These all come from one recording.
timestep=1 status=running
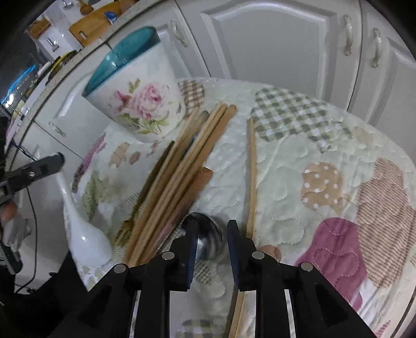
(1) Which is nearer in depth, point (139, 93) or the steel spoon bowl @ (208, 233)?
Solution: The steel spoon bowl @ (208, 233) is the nearer one.
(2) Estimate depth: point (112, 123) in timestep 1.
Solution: Close to 30.2 centimetres.
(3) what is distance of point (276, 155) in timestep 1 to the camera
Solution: Around 14.2 centimetres.
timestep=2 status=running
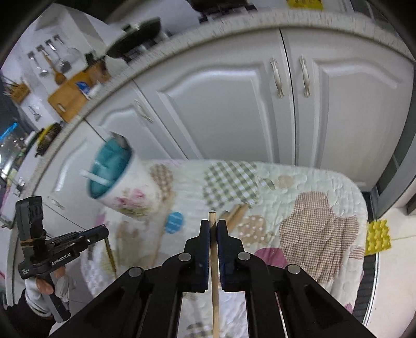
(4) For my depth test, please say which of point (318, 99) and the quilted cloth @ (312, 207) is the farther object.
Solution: point (318, 99)
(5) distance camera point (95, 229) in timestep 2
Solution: Maybe 19.8 centimetres.
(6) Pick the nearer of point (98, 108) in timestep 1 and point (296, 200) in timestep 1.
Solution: That would be point (296, 200) in timestep 1.
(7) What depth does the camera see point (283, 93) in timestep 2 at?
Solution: Roughly 33.3 centimetres.
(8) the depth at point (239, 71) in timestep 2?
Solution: Estimated at 31.9 centimetres.
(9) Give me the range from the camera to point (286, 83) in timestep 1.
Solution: Around 34.2 centimetres.
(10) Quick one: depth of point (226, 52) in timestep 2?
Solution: It's roughly 28.0 centimetres from the lens.
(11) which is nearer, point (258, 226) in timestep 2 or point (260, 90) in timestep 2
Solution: Point (258, 226) in timestep 2 is nearer.
